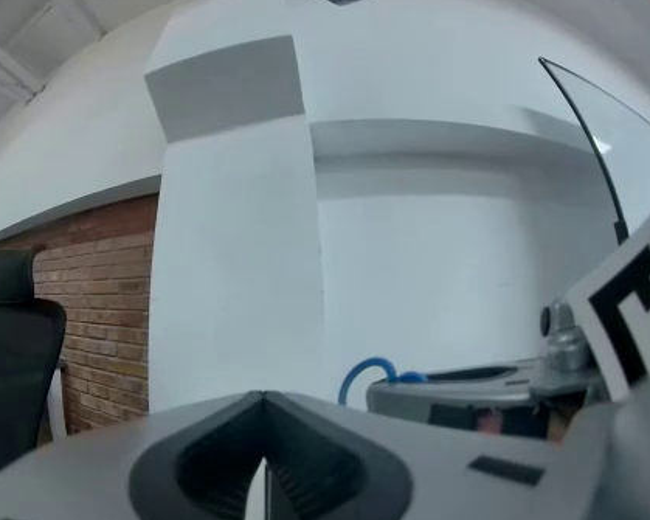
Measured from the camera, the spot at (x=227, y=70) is 0.466 m away.
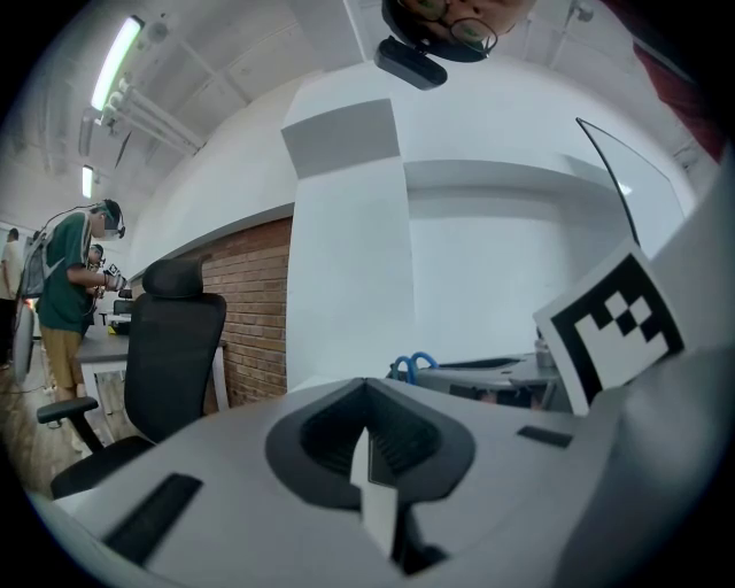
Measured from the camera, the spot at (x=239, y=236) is 0.915 m away.
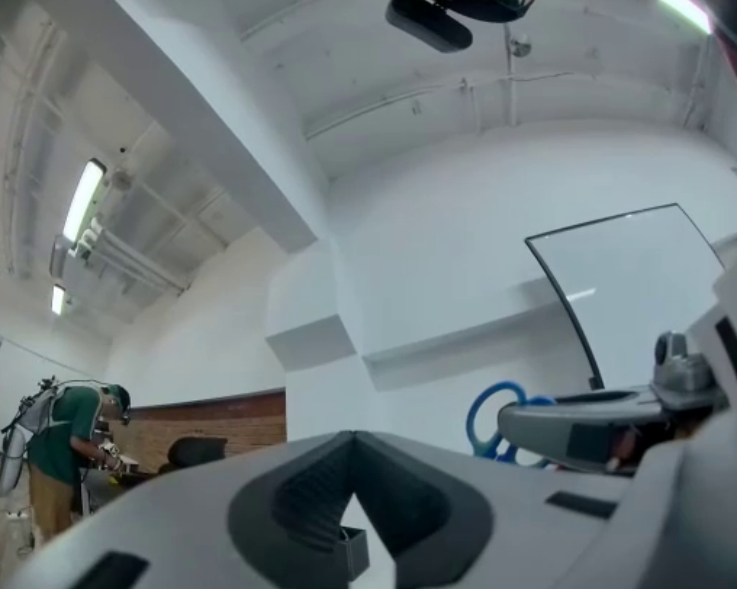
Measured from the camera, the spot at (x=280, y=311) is 1.019 m away.
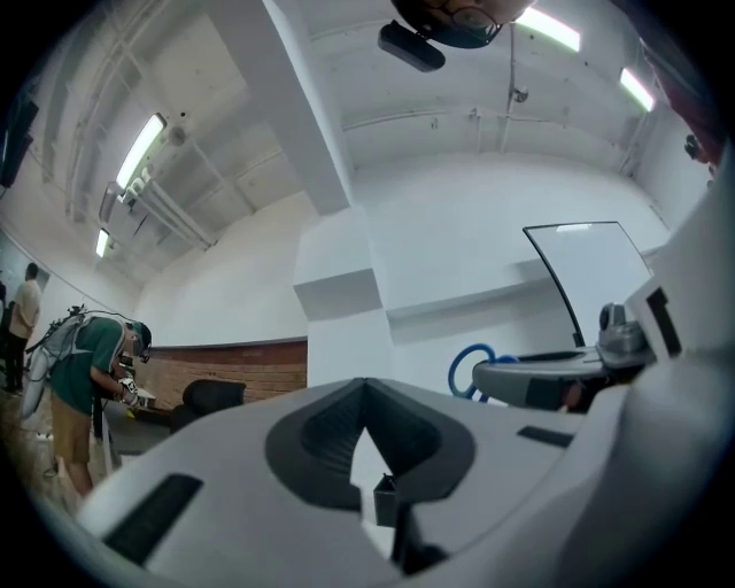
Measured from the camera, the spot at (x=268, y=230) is 1.544 m away.
